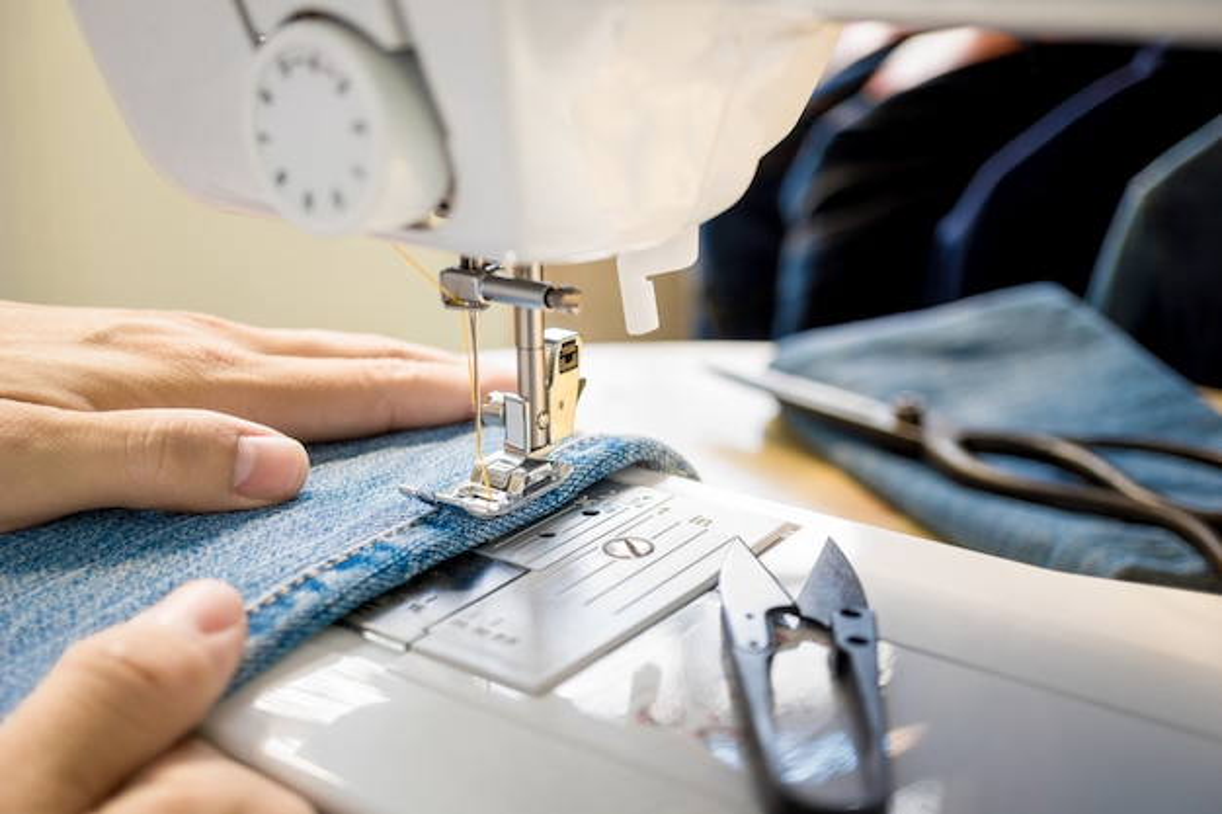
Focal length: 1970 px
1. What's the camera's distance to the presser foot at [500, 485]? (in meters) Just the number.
0.379
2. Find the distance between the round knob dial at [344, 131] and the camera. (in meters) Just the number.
0.312
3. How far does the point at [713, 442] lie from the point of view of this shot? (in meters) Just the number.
0.539
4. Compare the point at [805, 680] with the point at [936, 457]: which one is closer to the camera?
point at [805, 680]
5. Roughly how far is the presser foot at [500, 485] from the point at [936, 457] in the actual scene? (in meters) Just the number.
0.154
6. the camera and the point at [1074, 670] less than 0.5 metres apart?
Yes
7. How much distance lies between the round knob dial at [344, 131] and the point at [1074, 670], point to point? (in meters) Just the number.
0.154
